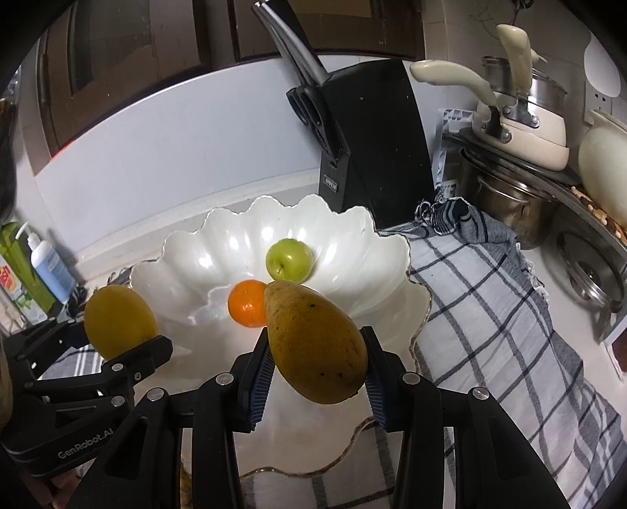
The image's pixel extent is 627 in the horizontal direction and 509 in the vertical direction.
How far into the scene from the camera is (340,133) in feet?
0.727

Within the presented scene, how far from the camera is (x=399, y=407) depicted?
0.210 feet

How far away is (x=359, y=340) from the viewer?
0.297ft

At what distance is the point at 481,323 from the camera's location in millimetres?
203

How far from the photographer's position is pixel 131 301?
0.122 metres

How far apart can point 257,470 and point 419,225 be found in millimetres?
321

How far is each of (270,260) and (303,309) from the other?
15.1 cm

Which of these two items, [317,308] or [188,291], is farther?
[188,291]

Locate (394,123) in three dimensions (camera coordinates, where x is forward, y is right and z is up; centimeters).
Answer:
(22.4, 8.6, 16.3)

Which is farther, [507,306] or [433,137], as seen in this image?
[433,137]

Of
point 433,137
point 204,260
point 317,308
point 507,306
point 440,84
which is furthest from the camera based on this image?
point 433,137

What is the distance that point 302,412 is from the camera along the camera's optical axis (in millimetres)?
159

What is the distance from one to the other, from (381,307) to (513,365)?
0.489ft

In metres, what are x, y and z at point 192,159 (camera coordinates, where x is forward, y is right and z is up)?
(0.294, -0.181, 0.160)

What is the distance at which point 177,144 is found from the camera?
0.269 metres

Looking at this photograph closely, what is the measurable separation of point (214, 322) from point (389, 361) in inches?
7.92

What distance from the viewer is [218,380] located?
72 mm
